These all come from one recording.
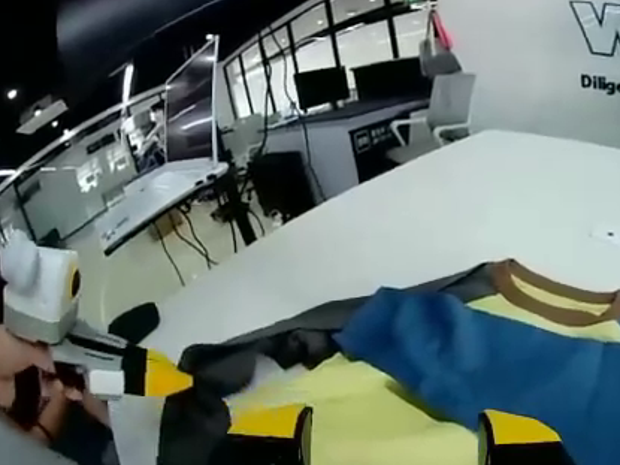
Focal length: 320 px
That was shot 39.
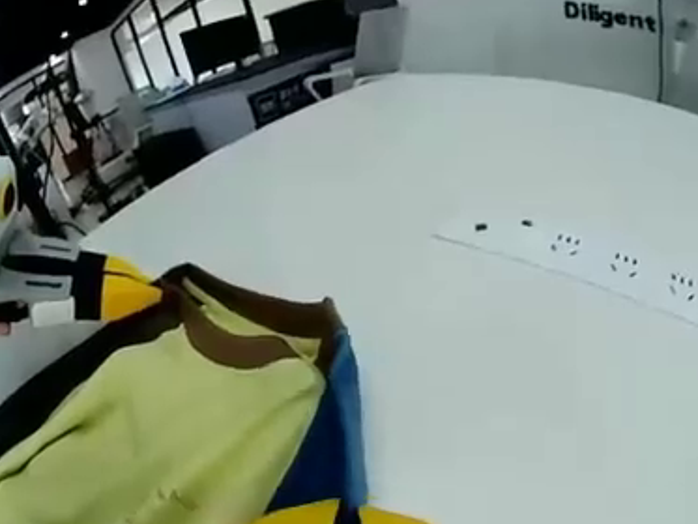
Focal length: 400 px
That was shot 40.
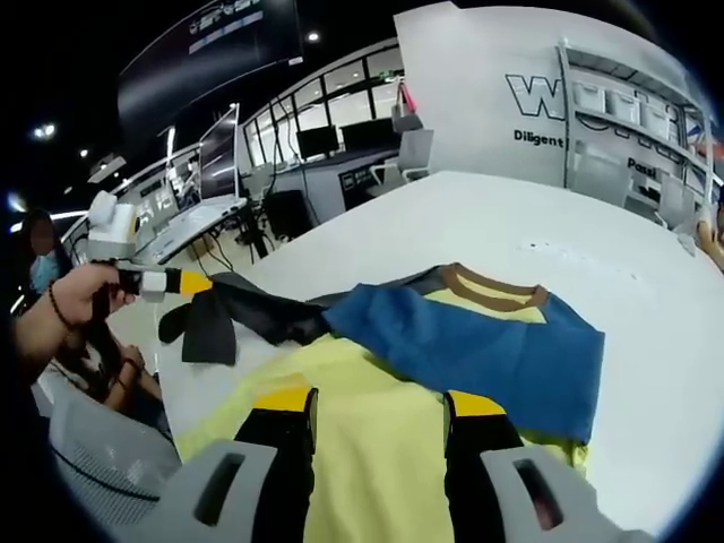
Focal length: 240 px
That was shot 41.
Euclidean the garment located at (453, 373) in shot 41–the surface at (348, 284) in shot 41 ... 20.8 cm
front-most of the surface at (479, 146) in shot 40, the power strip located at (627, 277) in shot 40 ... the power strip located at (627, 277) in shot 40
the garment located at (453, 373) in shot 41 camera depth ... 19.9 cm
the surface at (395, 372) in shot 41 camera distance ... 21.7 cm
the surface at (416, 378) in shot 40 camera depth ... 17.3 cm
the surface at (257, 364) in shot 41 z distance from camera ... 24.8 cm
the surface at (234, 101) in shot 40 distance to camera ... 189.0 cm
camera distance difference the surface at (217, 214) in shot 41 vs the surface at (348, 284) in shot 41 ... 7.8 cm
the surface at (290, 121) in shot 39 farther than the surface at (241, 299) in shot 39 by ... 220.6 cm
